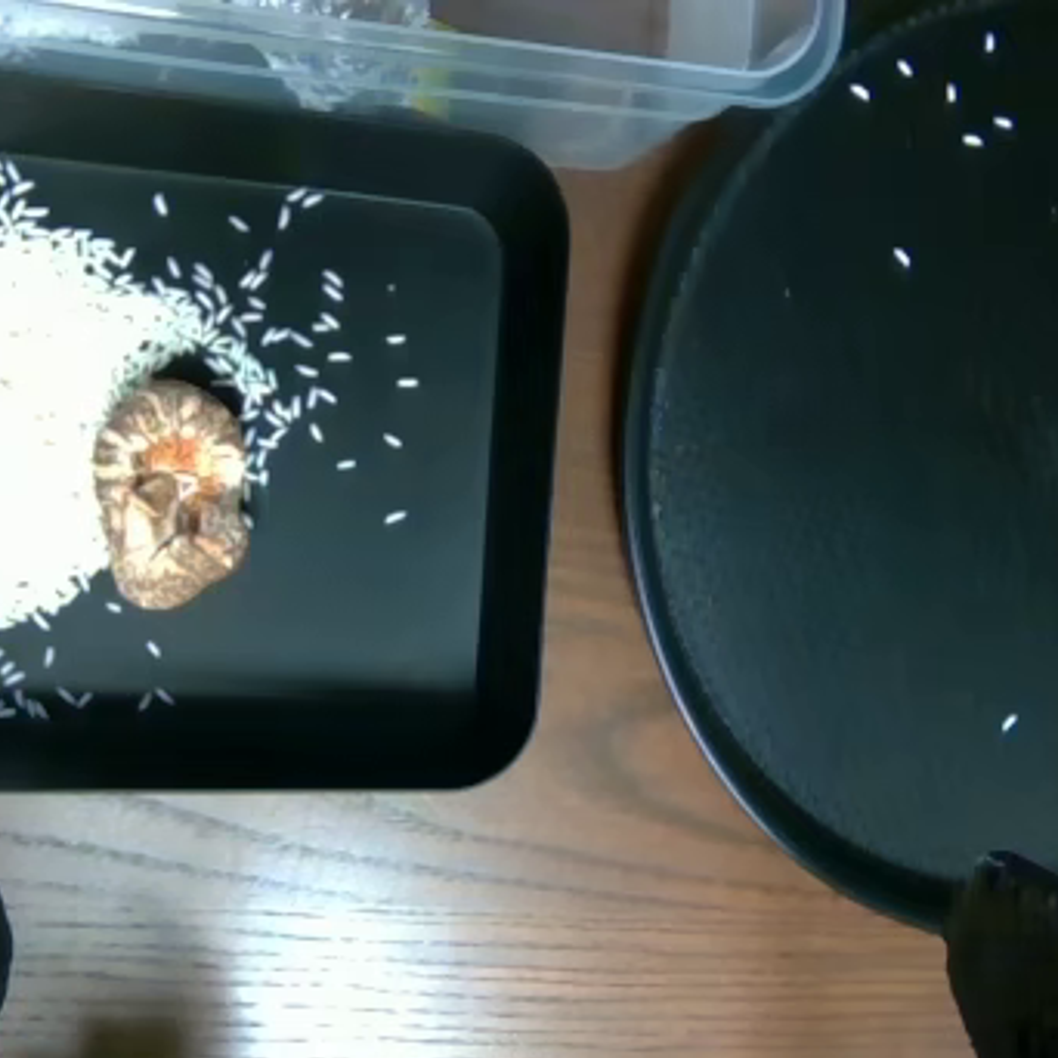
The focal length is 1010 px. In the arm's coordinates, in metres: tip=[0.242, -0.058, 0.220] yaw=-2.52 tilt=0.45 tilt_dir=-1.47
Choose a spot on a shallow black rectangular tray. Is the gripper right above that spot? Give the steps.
Shallow black rectangular tray: at (354, 663)
Spot straight below the gripper: (311, 613)
Offset right in the image ≈ 0.013 m
Offset up in the image ≈ -0.017 m
Image right, in the arm's axes = (cos(yaw), sin(yaw)) = (cos(-2.52), sin(-2.52)) = (-0.813, -0.582)
Image up, in the arm's axes = (-sin(yaw), cos(yaw)) = (0.582, -0.813)
Move = offset right × image right + offset up × image up = 0.013 × (-0.813, -0.582) + (-0.017) × (0.582, -0.813) = (-0.020, 0.006) m
Target = tip + move = (0.242, -0.058) + (-0.020, 0.006) = (0.222, -0.052) m
Length of the move = √((-0.020)² + 0.006²) = 0.021 m
Lined up (within 0.02 m)? 0.021 ≥ 0.02, so no
